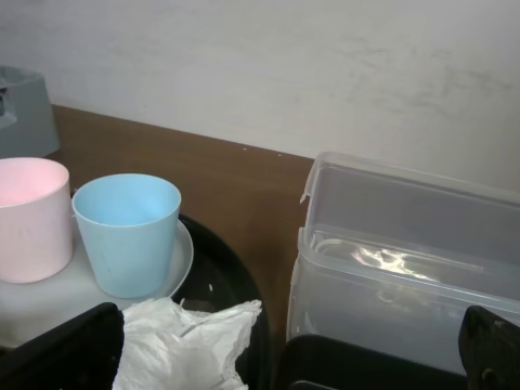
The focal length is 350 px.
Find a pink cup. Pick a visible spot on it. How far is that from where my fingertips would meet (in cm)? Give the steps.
Where the fingertips would meet: at (288, 323), depth ≈ 9.5 cm
Pink cup: at (7, 194), depth ≈ 28.5 cm
Forward = object depth − fingertip depth = 28.5 − 9.5 = 19.0 cm
Right of the fingertips ≈ -23.1 cm
Down from the fingertips ≈ -3.4 cm
Distance = √(forward² + right² + down²) = √(19.0² + (-23.1)² + (-3.4)²) = 30.1 cm
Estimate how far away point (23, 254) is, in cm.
26.3
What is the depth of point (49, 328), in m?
0.259
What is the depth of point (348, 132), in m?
0.597
